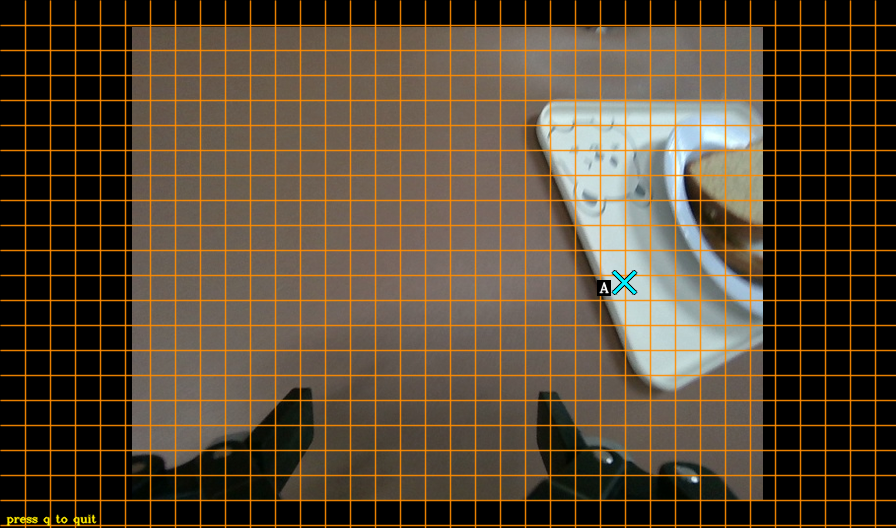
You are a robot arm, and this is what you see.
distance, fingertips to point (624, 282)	234 mm
